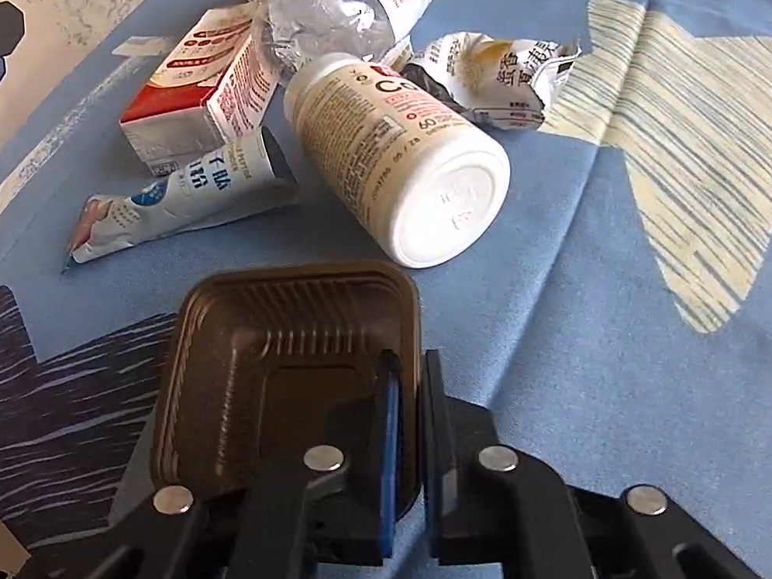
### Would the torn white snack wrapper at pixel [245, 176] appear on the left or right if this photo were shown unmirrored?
Left.

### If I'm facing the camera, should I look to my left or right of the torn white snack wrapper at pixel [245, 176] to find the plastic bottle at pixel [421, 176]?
Left.

